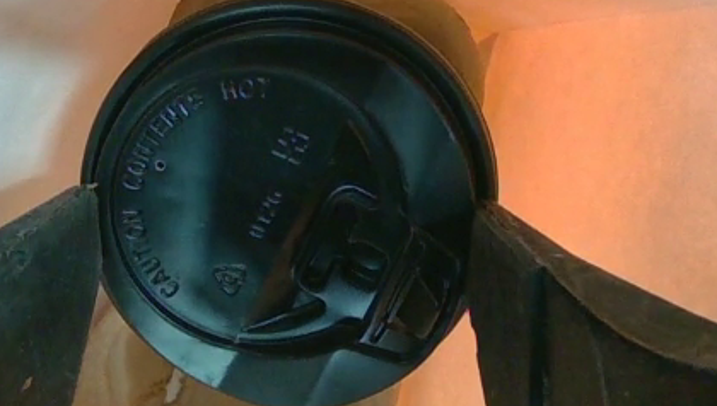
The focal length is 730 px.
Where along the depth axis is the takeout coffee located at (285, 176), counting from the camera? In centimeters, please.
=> Estimated at 14 centimeters.
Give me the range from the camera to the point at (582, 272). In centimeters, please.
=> It's about 11 centimeters away.
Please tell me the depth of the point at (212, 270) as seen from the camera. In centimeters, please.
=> Maybe 15 centimeters.
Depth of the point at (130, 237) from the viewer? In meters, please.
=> Close to 0.14 meters.
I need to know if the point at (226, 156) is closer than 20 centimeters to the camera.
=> Yes
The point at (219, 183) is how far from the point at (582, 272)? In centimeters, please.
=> roughly 7 centimeters
